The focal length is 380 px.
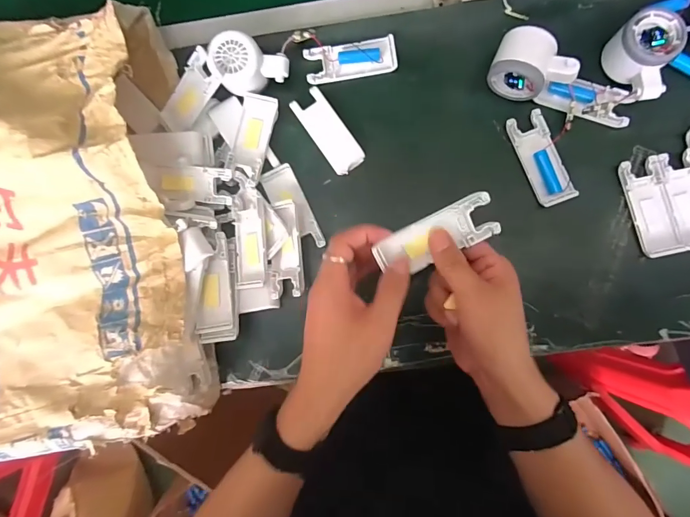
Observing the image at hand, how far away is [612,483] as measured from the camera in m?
0.329

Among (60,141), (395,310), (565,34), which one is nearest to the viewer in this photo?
(395,310)

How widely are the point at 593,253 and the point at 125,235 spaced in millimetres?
500

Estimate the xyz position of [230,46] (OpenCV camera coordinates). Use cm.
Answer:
(-12.3, -22.9, 40.5)

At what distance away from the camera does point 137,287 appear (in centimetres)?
40.4

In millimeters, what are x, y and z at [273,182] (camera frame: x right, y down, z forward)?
(-81, -88, 441)

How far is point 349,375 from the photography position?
0.290 metres

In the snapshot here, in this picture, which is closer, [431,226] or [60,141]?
[431,226]

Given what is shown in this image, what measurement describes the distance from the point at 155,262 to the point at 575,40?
52.7 cm

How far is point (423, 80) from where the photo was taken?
0.429 meters

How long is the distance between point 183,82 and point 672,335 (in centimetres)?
59.7

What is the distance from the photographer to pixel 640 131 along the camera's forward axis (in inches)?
16.08

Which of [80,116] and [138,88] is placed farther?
[138,88]

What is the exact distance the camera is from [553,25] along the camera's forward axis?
1.375 ft

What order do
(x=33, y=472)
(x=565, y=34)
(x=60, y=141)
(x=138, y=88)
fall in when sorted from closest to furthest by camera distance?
(x=60, y=141)
(x=565, y=34)
(x=138, y=88)
(x=33, y=472)

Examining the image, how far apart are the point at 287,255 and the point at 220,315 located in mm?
96

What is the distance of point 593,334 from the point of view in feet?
1.293

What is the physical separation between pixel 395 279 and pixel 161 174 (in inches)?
11.34

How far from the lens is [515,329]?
0.986 ft

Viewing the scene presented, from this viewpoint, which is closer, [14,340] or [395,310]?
[395,310]

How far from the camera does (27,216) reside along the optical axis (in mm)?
405

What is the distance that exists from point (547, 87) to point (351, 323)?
353mm

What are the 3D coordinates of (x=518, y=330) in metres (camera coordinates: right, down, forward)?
(0.139, 0.057, 0.303)
